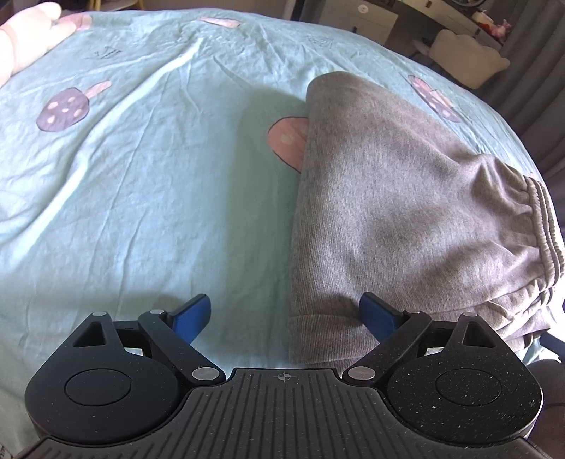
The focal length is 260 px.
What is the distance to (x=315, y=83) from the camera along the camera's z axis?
0.768ft

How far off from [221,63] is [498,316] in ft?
1.329

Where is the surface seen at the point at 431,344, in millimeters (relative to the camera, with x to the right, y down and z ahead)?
(56, 42, 82)

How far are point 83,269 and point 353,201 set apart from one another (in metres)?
0.199

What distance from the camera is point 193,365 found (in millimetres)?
64

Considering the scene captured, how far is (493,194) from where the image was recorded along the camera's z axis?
0.693 ft

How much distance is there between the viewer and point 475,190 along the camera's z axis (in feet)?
0.703

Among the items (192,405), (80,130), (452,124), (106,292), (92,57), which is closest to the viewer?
(192,405)

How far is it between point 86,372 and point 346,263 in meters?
0.146

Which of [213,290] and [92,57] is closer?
[213,290]

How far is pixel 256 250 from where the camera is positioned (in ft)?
0.606

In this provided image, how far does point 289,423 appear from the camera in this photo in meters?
0.045

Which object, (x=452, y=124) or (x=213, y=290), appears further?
(x=452, y=124)

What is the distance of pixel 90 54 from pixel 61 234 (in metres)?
0.339

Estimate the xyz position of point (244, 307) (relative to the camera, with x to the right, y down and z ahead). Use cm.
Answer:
(-2.5, 4.7, 16.4)

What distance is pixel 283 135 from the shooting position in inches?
9.57

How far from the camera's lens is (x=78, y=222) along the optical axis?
16.0 cm

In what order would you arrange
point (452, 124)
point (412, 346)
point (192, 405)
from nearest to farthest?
point (192, 405), point (412, 346), point (452, 124)

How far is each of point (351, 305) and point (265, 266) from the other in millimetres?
66

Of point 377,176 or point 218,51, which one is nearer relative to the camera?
point 377,176

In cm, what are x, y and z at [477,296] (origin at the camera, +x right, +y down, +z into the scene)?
(13.9, 4.5, 14.8)

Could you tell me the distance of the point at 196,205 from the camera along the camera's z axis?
0.190 metres

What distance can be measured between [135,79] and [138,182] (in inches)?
6.66
